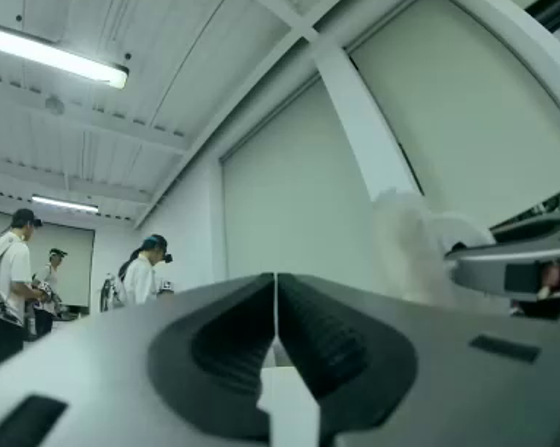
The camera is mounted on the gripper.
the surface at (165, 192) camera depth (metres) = 3.730
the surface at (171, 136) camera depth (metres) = 2.394
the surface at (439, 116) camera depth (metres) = 0.930
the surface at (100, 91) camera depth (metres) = 1.575
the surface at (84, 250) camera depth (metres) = 4.340
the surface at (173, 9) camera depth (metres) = 1.044
